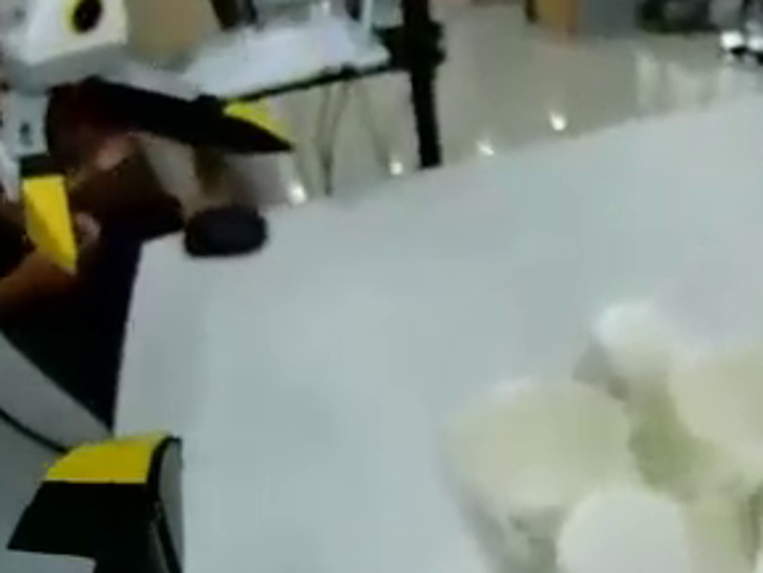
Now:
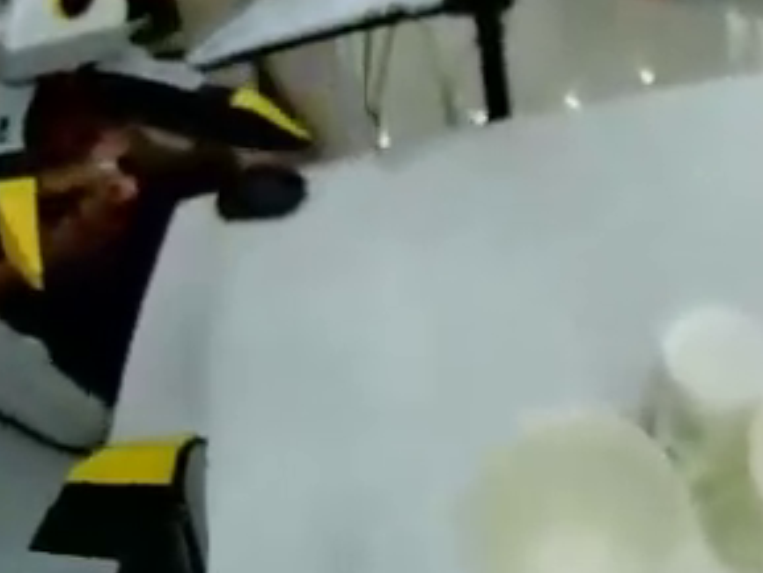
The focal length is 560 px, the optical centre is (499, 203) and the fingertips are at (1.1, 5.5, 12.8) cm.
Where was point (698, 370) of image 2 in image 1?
[624, 344]
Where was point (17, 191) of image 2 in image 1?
[46, 187]
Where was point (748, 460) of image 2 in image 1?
[672, 408]
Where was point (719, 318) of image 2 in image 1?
[641, 311]
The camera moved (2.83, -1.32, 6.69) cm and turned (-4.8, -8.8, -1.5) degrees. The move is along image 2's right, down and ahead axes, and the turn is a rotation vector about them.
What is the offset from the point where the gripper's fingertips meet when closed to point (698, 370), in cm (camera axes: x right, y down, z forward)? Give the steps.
Same point in image 1: (624, 344)
Lens distortion: too large to triangulate
Estimated depth ≈ 19.5 cm
Right of the camera ≈ 7.5 cm
Down from the camera ≈ 6.3 cm
Offset = (right, down, depth) - fingertips = (7.5, 6.3, 19.5) - (1.1, 5.5, 12.8) = (6.4, 0.8, 6.7) cm
Between the fingers? no
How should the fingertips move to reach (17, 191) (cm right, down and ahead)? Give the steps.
Same point in image 1: (46, 187)
Lens distortion: too large to triangulate
Estimated depth ≈ 15.2 cm
Right of the camera ≈ -18.1 cm
Down from the camera ≈ -0.5 cm
Offset = (right, down, depth) - fingertips = (-18.1, -0.5, 15.2) - (1.1, 5.5, 12.8) = (-19.2, -6.0, 2.4) cm
Between the fingers? no
